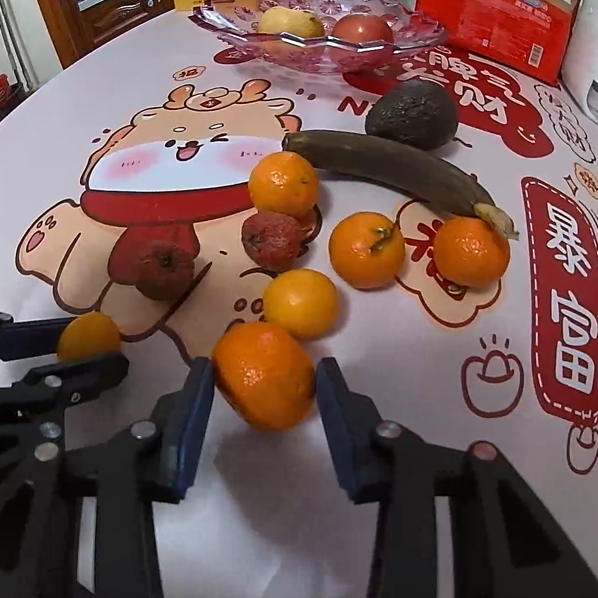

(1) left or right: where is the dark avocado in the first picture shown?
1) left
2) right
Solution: 2
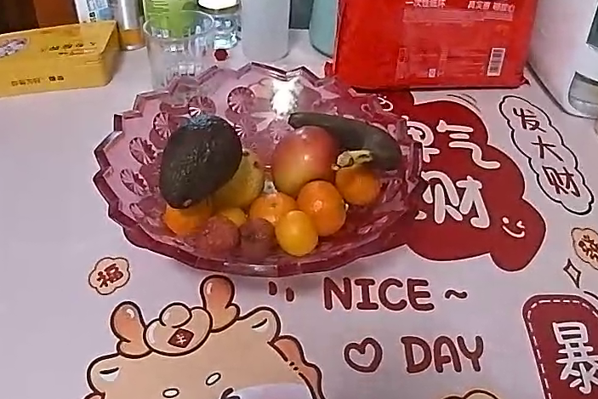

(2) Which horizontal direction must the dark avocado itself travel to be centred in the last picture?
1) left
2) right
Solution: 2
